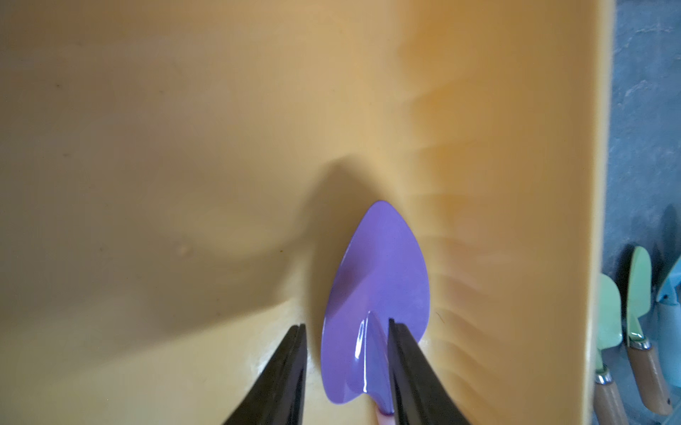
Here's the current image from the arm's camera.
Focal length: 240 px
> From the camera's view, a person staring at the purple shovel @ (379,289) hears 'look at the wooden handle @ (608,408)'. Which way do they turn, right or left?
right
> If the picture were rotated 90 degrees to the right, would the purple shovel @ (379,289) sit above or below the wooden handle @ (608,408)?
above
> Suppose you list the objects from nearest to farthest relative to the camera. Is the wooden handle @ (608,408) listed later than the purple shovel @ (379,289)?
yes
